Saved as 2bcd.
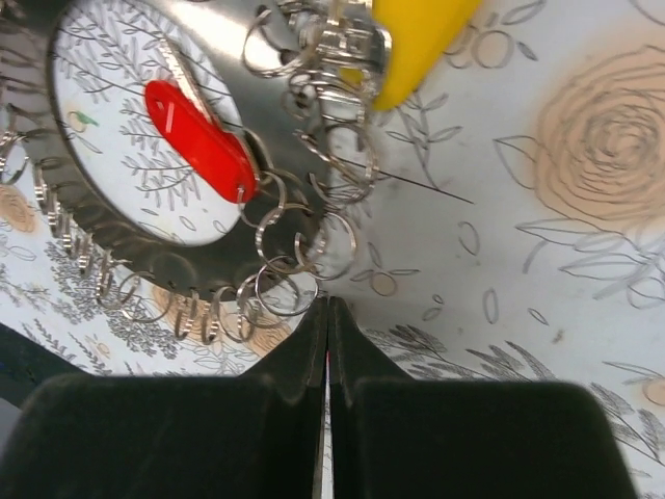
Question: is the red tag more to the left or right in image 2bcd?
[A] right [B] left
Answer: B

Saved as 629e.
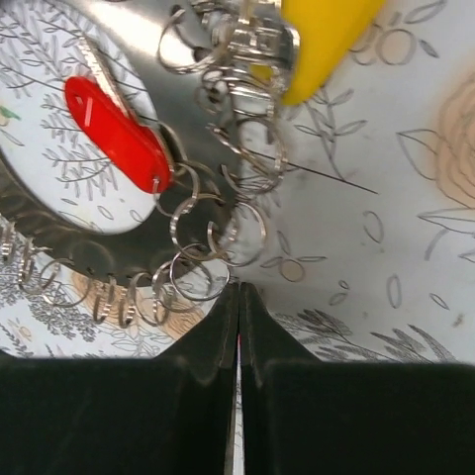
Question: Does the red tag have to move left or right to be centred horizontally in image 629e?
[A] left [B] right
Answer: B

